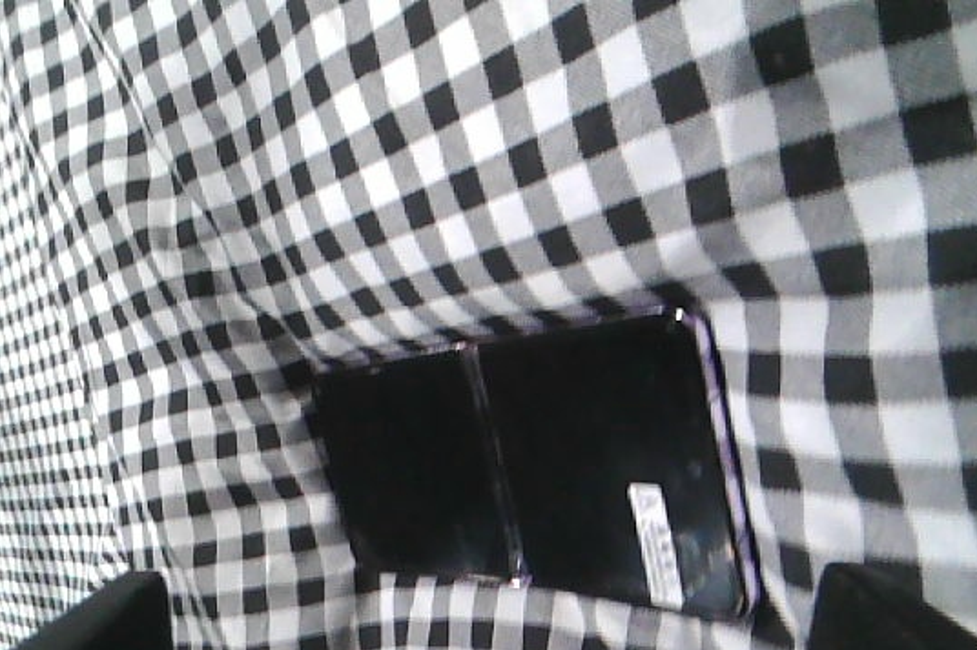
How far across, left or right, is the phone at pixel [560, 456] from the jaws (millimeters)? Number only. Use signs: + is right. 19
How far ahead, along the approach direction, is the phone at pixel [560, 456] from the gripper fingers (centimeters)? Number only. 12.2
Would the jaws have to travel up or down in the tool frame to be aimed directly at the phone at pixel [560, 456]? down
